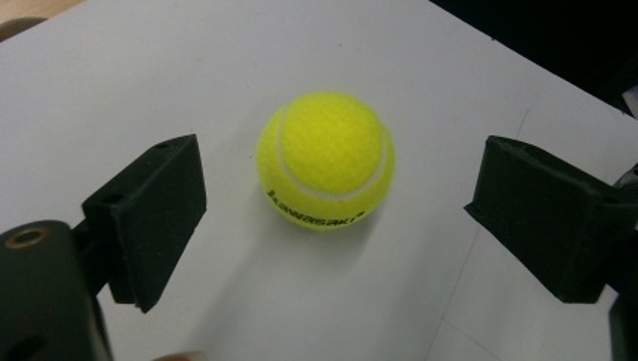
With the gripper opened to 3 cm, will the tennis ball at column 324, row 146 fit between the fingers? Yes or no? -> no
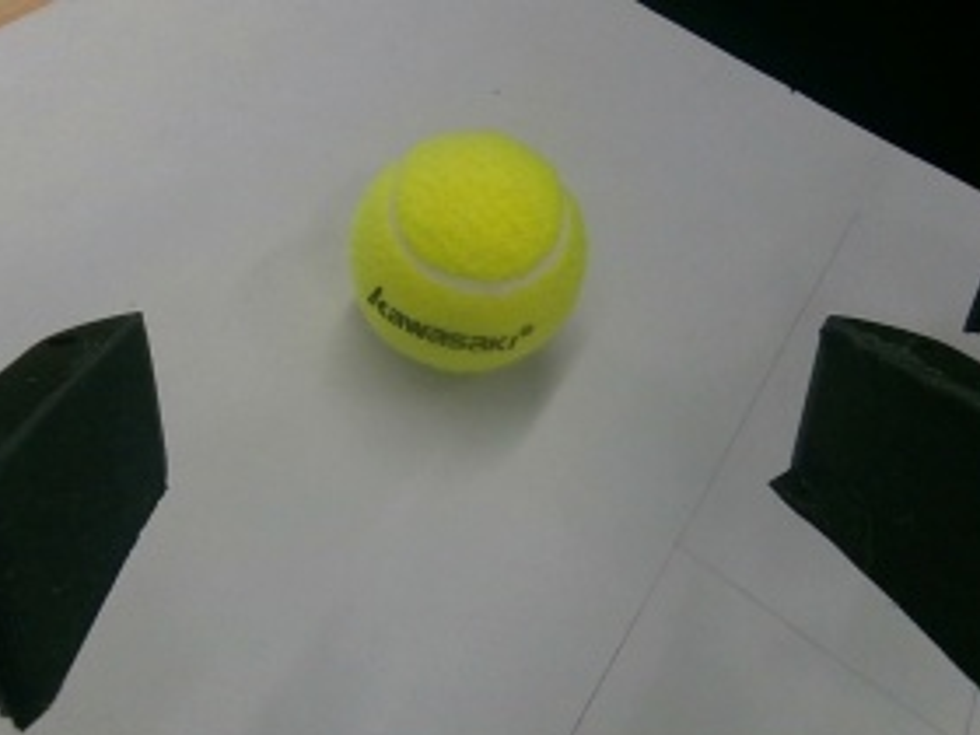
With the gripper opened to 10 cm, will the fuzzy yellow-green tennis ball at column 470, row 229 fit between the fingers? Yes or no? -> yes
